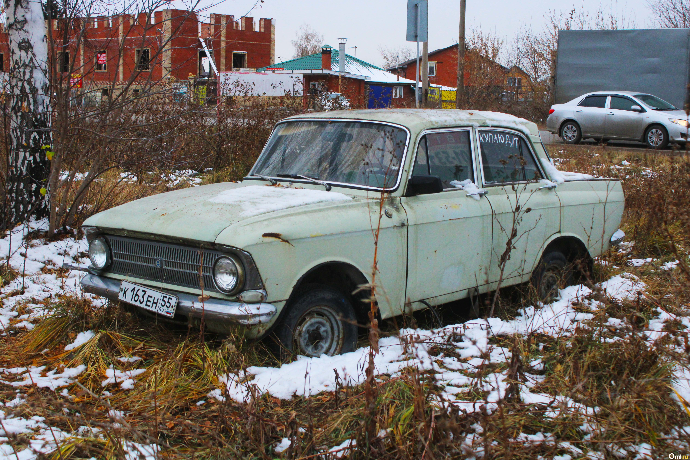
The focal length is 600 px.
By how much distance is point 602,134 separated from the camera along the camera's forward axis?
1573cm

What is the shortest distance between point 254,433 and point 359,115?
2501 millimetres

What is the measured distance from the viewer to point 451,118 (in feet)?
14.7

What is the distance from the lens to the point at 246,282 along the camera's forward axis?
127 inches

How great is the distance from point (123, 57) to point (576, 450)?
5637 mm

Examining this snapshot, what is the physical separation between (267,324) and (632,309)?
2.76 meters

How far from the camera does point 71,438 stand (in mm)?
2695

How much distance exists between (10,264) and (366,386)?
4.44 m

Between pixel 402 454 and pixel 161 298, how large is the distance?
1739mm

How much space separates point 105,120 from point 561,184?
4563 millimetres

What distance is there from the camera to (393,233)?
3.79 metres

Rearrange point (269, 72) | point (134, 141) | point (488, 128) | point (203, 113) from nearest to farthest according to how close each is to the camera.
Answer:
point (488, 128)
point (134, 141)
point (203, 113)
point (269, 72)

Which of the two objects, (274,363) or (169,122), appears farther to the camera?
(169,122)

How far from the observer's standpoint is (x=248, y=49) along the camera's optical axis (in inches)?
1937

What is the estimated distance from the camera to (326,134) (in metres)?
4.39

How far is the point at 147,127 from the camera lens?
8.68 m

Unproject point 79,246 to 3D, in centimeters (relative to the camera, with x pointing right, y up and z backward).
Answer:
(-273, -17, -619)

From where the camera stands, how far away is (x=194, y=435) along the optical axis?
2.71 meters

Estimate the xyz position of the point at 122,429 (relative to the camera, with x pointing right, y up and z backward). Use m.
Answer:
(-0.96, -0.86, -2.59)

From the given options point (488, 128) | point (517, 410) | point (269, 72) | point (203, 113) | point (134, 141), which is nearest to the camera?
point (517, 410)

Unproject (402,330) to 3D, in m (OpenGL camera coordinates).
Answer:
(0.38, -0.66, -3.97)

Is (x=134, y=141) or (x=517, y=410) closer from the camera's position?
(x=517, y=410)

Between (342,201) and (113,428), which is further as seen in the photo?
(342,201)
